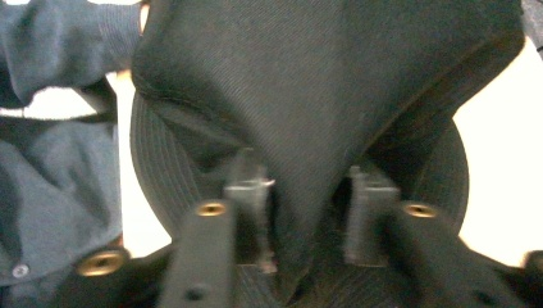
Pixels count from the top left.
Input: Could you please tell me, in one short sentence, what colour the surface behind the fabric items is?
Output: The surface is white.
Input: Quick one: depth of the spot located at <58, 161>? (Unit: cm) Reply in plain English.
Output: The depth at the spot located at <58, 161> is 37.0cm.
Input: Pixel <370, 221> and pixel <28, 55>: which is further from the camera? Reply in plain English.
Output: Comparing pixel <28, 55> and pixel <370, 221>, the more distant object is pixel <28, 55>.
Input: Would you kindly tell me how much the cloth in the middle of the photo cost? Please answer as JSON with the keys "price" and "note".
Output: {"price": null, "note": "I'm sorry, but the photo can't show what the cloth cost."}
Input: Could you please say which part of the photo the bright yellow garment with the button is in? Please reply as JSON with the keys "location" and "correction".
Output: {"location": "lower left", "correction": "The garment with the button is dark blue-grey rather than bright yellow."}
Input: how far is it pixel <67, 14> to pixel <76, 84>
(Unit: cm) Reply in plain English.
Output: The distance separating pixel <67, 14> and pixel <76, 84> is roughly 9.5cm.
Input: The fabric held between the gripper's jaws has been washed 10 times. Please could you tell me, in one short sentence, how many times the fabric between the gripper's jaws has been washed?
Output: It has been washed 10 times.
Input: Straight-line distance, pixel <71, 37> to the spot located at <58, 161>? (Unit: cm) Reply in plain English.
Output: Measured in 3D, the distance from pixel <71, 37> to the spot located at <58, 161> is 16.0cm.
